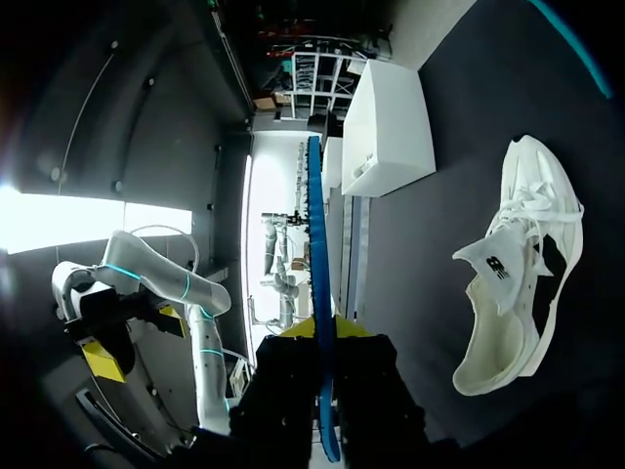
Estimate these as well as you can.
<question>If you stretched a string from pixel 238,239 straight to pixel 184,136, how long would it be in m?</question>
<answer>2.76</answer>
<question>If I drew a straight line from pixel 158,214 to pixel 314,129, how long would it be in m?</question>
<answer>3.65</answer>
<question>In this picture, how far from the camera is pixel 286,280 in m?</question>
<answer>1.64</answer>
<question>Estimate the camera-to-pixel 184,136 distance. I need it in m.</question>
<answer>2.72</answer>
